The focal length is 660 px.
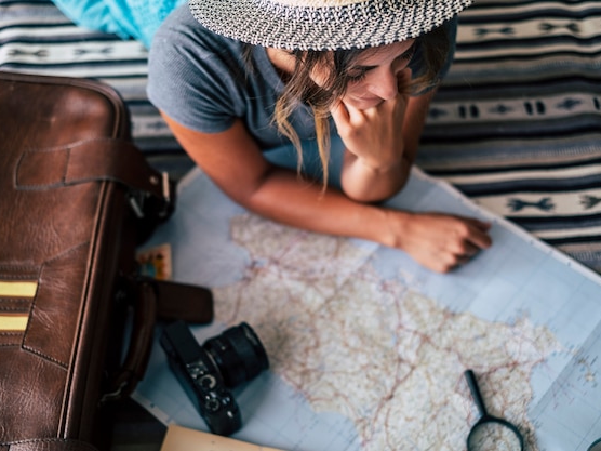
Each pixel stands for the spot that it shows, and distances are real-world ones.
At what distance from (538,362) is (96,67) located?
1062mm

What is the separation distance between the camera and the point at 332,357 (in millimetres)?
1092

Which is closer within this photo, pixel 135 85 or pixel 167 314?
pixel 167 314

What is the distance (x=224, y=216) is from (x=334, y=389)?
0.38m

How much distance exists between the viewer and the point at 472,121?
4.44ft

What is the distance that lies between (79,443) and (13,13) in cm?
107

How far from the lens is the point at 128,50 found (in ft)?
4.75

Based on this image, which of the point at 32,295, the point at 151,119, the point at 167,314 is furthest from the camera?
the point at 151,119

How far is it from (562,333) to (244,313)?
0.53 m

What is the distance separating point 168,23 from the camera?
943 millimetres

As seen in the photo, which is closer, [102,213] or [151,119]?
[102,213]

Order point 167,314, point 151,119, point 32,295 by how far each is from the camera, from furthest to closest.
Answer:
point 151,119
point 167,314
point 32,295

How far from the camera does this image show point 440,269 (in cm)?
114

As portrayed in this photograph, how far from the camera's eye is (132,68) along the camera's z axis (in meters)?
1.43

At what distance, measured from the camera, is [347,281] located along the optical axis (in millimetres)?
1163

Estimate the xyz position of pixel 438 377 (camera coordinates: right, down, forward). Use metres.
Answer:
(0.22, 0.24, 1.07)

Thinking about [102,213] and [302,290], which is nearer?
[102,213]

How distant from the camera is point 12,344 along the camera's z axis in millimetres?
865

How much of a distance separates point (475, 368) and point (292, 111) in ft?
1.65

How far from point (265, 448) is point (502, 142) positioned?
75cm

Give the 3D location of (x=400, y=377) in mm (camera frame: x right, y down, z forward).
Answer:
(161, 246, 1070)

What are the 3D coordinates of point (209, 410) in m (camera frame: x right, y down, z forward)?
(-0.14, 0.28, 0.98)

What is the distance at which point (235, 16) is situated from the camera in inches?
28.0
